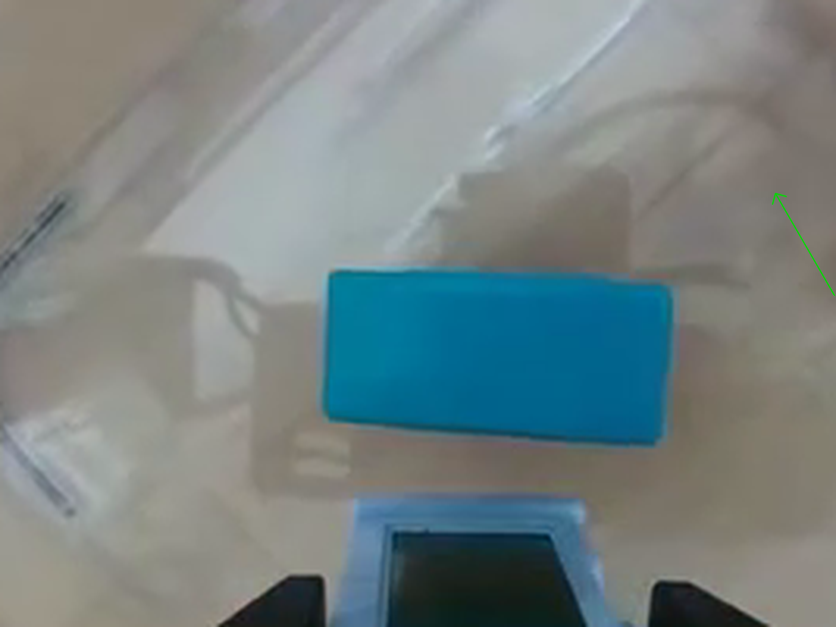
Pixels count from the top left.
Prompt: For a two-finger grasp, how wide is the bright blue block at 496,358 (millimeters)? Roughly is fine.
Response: 16mm

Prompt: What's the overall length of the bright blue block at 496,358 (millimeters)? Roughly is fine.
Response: 35mm

